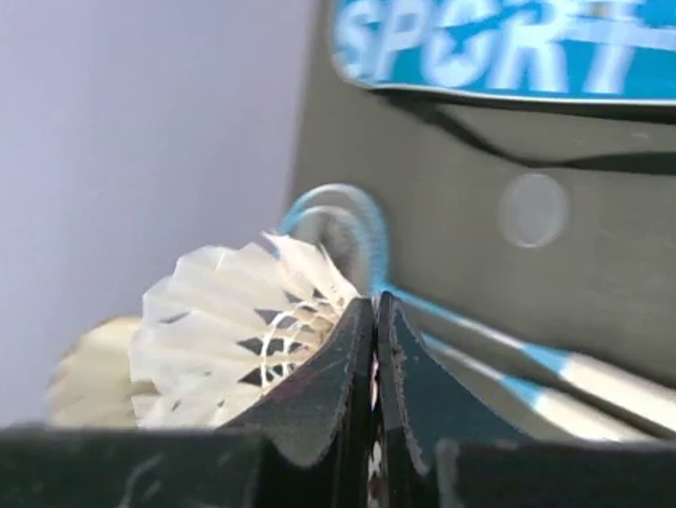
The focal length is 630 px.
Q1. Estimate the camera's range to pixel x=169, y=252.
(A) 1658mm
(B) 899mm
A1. (B) 899mm

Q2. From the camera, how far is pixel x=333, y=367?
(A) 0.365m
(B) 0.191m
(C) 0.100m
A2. (C) 0.100m

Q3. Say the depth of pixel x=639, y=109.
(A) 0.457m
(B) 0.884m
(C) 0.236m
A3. (A) 0.457m

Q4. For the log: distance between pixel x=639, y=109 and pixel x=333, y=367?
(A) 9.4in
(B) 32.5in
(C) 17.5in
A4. (C) 17.5in

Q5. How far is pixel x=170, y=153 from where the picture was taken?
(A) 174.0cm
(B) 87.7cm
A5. (B) 87.7cm

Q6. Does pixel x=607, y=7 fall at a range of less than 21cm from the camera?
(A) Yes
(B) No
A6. (B) No

